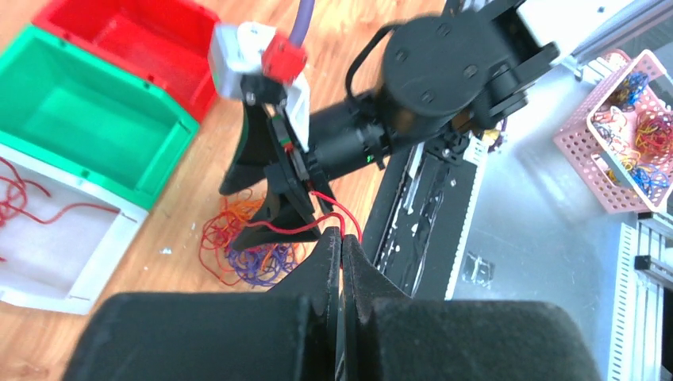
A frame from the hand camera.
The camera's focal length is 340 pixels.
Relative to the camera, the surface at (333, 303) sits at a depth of 7.2 centimeters.
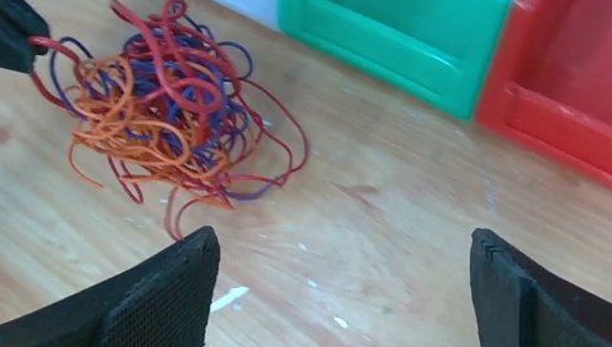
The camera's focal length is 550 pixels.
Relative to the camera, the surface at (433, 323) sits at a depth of 27.7 centimeters.
